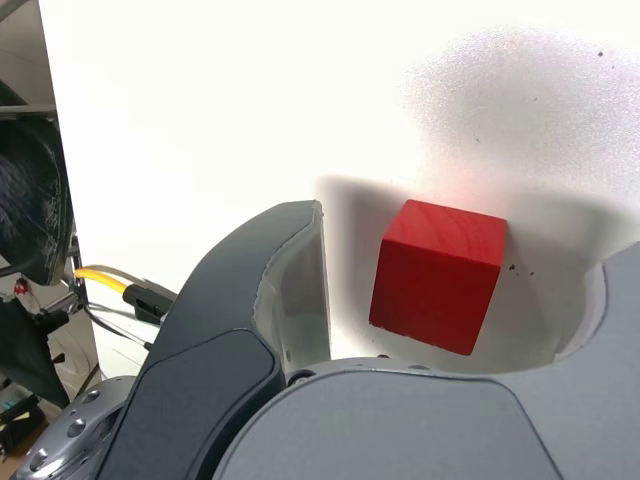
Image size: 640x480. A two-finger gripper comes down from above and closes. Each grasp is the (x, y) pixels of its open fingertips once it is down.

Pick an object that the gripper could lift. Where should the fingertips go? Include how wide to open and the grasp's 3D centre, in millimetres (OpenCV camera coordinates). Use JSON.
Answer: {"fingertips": [[368, 242], [521, 280]], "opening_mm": 63, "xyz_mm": [52, 8, 163]}

